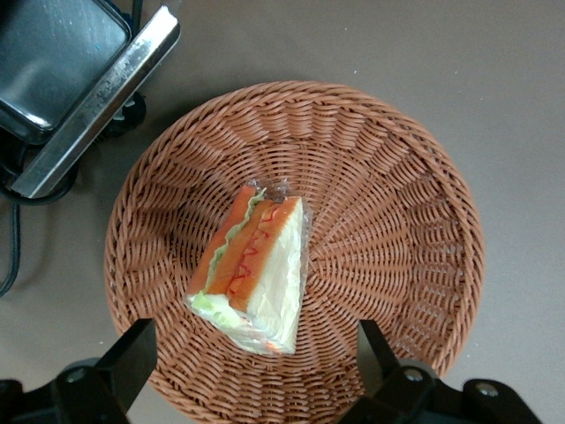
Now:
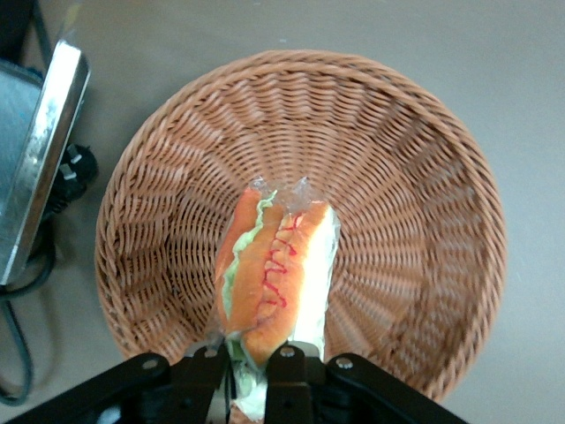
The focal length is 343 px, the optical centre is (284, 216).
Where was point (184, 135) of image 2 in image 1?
[236, 125]
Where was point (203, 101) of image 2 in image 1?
[266, 104]
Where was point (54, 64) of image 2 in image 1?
[151, 24]
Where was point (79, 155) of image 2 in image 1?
[133, 102]
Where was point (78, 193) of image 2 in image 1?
[118, 133]
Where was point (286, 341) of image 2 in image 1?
moved
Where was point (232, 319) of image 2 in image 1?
moved
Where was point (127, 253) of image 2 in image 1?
[145, 207]
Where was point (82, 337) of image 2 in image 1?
[71, 260]
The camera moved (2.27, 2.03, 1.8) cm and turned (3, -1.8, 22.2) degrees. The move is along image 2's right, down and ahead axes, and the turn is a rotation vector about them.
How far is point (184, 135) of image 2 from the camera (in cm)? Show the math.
Same point in image 1: (236, 125)
Lens distortion: small
With the camera's turn undone = (236, 125) rotated by (-3, 1.8, -22.2) degrees = (220, 166)
Parallax in x = 220 - 184 = 36 px
Pixels from centre = 220 - 284 = -64 px
Depth = (focal length × move right - pixels from centre × move ahead) / parallax = (343 × 2.27 - (-64) × 1.8) / 36 = (778.61 - (-115.2)) / 36 = 893.81 / 36 = 24.8 cm
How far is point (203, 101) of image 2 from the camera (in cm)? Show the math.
Same point in image 1: (266, 104)
Lens distortion: small
With the camera's turn undone = (266, 104) rotated by (-3, 1.8, -22.2) degrees = (240, 136)
Parallax in x = 240 - 203 = 37 px
Pixels from centre = 240 - 284 = -44 px
Depth = (focal length × move right - pixels from centre × move ahead) / parallax = (343 × 2.27 - (-44) × 1.8) / 37 = (778.61 - (-79.2)) / 37 = 857.81 / 37 = 23.2 cm
